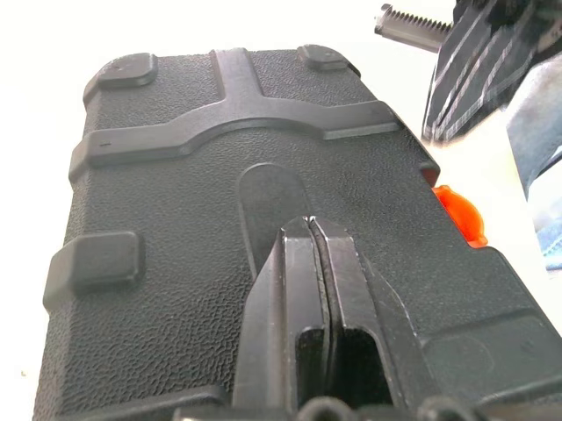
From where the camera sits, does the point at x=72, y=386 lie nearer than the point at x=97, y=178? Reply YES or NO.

YES

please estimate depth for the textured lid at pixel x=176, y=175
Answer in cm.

Approx. 12.5 centimeters

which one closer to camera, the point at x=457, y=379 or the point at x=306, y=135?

The point at x=457, y=379

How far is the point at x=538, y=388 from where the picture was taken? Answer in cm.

Approx. 8.8 centimeters

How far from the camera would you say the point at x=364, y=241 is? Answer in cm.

Approx. 11.2 centimeters

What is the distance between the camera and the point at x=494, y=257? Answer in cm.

Approx. 11.2 centimeters

